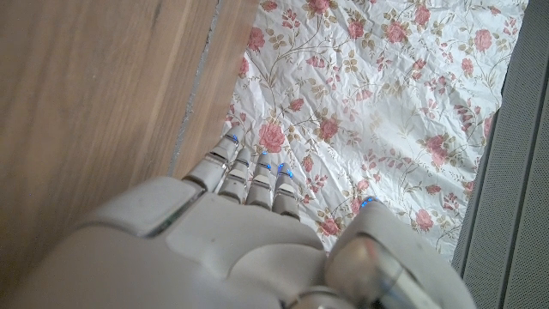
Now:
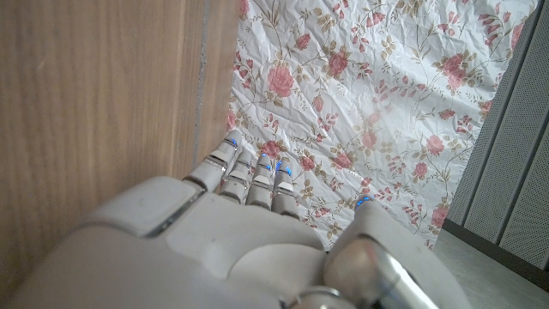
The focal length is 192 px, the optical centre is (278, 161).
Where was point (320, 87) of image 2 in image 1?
[310, 148]
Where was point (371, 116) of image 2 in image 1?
[360, 182]
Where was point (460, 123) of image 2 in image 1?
[446, 199]
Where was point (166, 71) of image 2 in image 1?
[136, 118]
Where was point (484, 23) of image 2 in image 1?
[459, 112]
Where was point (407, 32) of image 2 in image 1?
[393, 110]
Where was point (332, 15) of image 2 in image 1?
[325, 86]
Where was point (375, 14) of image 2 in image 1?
[364, 91]
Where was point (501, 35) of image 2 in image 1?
[474, 124]
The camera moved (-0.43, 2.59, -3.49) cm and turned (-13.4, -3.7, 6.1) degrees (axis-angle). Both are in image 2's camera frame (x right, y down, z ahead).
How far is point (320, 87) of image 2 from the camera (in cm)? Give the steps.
Same point in image 1: (310, 148)
Lens distortion: small, but non-square pixels can throw off triangulation
Depth ≈ 57.7 cm
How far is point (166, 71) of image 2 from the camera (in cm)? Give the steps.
Same point in image 1: (136, 118)
Lens distortion: small, but non-square pixels can throw off triangulation
Depth ≈ 21.0 cm
